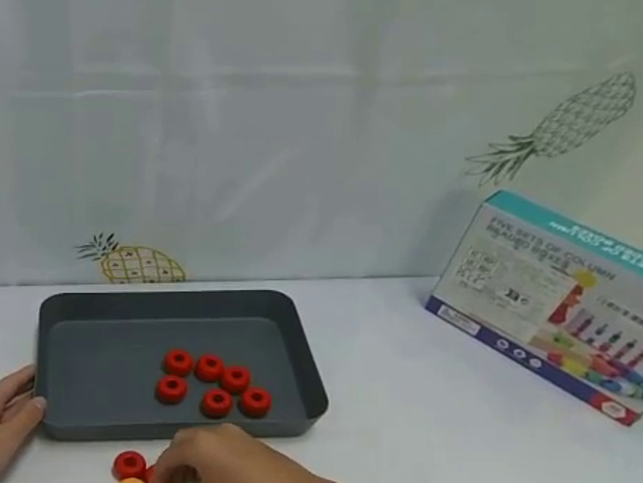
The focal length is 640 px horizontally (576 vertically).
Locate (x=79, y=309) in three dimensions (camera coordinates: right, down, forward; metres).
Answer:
(-0.249, 0.075, 0.648)

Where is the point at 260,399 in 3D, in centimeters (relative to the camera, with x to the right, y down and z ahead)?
(-5.1, 16.3, 60.3)

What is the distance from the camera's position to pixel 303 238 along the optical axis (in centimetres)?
73.5

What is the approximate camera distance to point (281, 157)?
0.635 metres

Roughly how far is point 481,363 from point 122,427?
377 millimetres

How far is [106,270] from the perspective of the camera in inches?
27.52

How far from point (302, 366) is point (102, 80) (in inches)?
13.66

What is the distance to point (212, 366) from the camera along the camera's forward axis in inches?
24.46

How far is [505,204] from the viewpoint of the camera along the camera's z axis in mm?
695

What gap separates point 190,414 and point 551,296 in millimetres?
356

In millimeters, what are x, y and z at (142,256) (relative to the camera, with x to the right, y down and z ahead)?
(-190, 14, 700)

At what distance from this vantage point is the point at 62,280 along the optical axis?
687 mm

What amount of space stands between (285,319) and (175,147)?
232 millimetres

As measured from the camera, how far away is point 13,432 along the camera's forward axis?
1.529 ft

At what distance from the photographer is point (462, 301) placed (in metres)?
0.763

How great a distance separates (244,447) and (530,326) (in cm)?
37.5

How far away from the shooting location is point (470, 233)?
0.720m
